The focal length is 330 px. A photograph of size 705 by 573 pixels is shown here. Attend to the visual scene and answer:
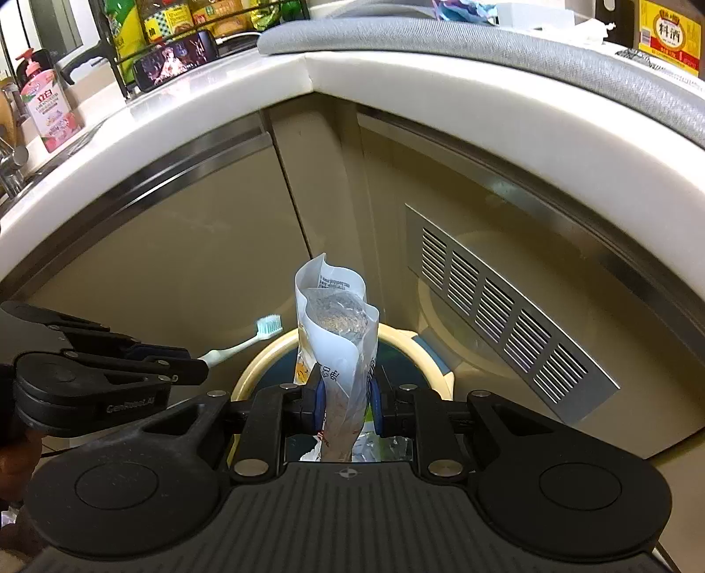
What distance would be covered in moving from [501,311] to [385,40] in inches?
8.67

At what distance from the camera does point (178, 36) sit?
42.7 cm

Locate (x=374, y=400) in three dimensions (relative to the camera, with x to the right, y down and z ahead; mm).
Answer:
(8, 36, 109)

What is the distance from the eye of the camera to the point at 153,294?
31.4 cm

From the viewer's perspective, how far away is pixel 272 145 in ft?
0.967

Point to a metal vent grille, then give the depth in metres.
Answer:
(498, 326), 0.249 metres

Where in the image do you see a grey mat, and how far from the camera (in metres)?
(484,44), 0.139 metres

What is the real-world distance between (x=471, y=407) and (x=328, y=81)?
10.29 inches

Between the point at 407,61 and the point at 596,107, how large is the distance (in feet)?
0.364

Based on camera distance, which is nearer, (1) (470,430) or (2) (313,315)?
(1) (470,430)

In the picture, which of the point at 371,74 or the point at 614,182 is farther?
the point at 371,74

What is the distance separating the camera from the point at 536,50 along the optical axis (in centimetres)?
11.9

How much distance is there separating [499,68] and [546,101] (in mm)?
54

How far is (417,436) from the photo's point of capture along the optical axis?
7.2 centimetres

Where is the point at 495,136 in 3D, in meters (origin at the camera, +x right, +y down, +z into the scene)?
(0.069, -0.076, 0.134)

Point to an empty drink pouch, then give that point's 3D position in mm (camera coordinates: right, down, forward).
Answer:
(336, 326), at (-6, 12, 135)

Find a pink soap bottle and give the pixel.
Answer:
(46, 110)

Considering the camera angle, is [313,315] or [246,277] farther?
[246,277]

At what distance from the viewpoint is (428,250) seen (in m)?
0.289

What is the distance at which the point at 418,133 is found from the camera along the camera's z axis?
0.212m

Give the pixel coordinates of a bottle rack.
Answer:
(176, 22)

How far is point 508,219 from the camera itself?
0.182 metres

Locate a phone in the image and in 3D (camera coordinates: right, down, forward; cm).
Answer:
[176,55], at (-33.7, -46.1, 44.2)
